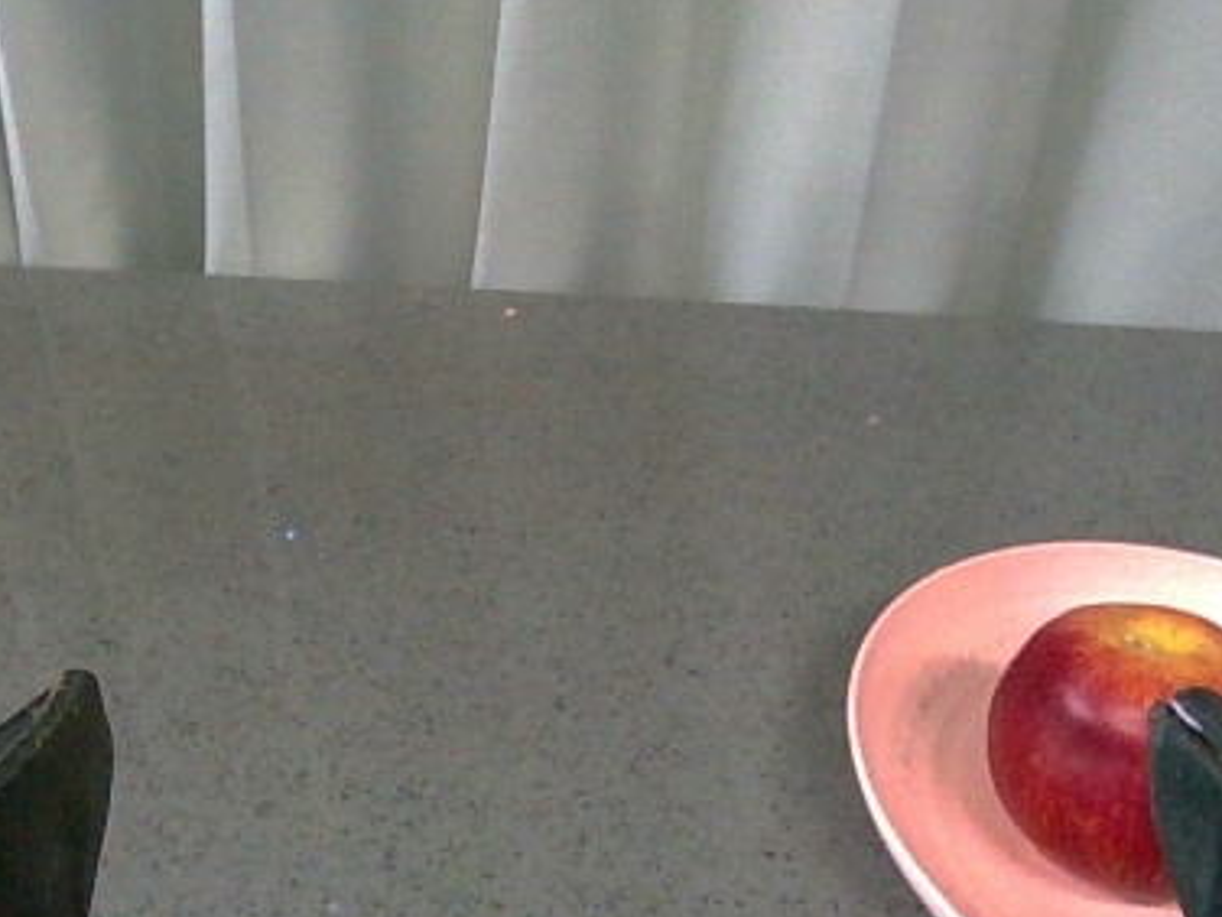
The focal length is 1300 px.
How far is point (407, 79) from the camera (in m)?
0.692
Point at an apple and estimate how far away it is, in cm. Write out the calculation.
Position in the image: (1106, 726)
Edges: (1040, 853), (1199, 619)
Apparent size = sqrt((1199 - 1040)^2 + (853 - 619)^2) = 283 px
Physical size: about 8.1 cm
Depth = focal length * physical size / apparent size = 1300 * 8.1 / 283 = 37.2 cm
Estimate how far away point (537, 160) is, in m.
0.687
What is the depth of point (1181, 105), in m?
0.645
